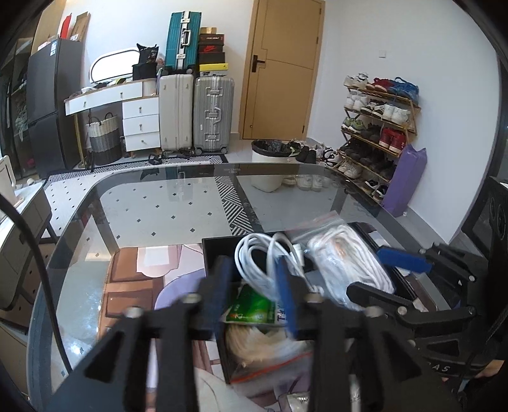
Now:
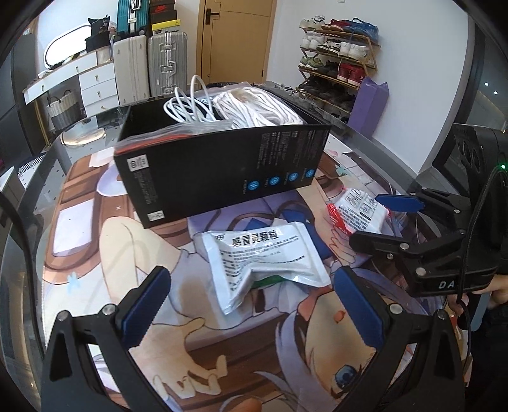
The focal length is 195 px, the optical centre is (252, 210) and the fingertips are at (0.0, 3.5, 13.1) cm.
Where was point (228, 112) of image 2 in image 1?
[326, 269]
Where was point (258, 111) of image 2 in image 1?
[357, 272]
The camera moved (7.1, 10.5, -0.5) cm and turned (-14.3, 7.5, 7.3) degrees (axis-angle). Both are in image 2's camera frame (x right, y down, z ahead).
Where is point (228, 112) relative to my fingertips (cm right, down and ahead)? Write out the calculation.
Same point in image 1: (326, 269)
Lens distortion: too large to triangulate
Depth by eye ≈ 16.9 cm
Right of the camera ≈ -2.3 cm
Down from the camera ≈ -9.4 cm
Offset = (right, down, depth) − fingertips = (-2.3, -9.4, 16.9) − (0.0, 3.5, 13.1) = (-2.3, -12.9, 3.8) cm
Would the fingertips close on that exact spot? no
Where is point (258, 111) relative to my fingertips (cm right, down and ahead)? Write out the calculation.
Same point in image 1: (357, 272)
Lens distortion: too large to triangulate
Depth by eye ≈ 17.3 cm
Right of the camera ≈ 0.5 cm
Down from the camera ≈ -9.7 cm
Offset = (right, down, depth) − fingertips = (0.5, -9.7, 17.3) − (0.0, 3.5, 13.1) = (0.5, -13.2, 4.2) cm
Would the fingertips close on that exact spot? no
